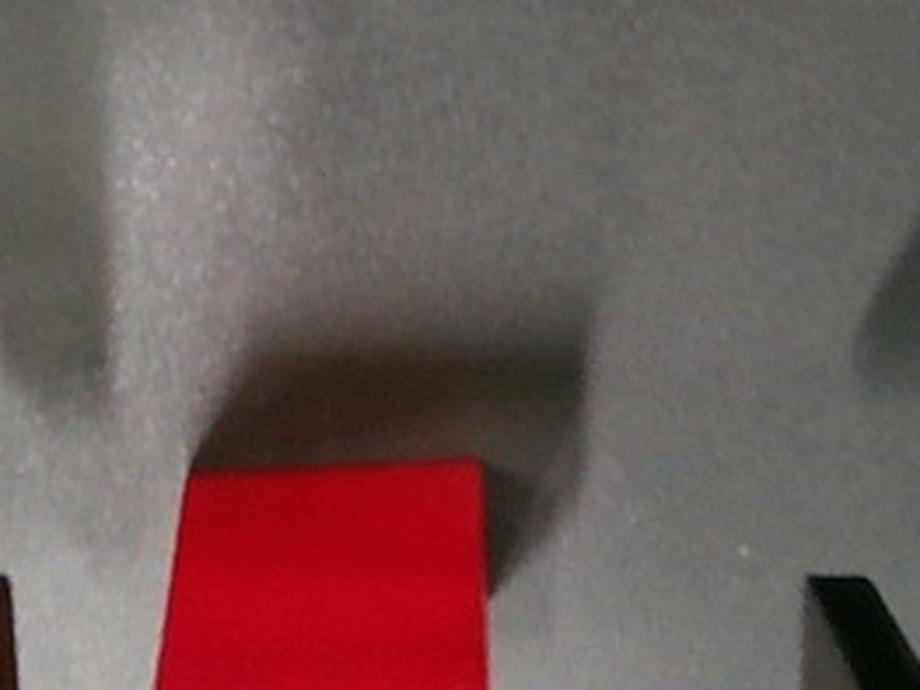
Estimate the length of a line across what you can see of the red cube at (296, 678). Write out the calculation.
Physical size ≈ 3.5 cm
Endpoints: (159, 684), (487, 671)
Size in the image = sqrt((487 - 159)^2 + (684 - 671)^2) = 328 px
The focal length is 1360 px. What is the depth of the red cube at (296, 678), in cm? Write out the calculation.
Distance from the camera = focal length * physical size / size in the image = 1360 * 3.5 / 328 = 14.5 cm
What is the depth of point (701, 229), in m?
0.137
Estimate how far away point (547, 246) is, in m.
0.138
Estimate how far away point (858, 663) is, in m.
0.127
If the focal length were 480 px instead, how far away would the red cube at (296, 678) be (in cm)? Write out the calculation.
Distance from the camera = focal length * physical size / size in the image = 480 * 3.5 / 328 = 5.1 cm
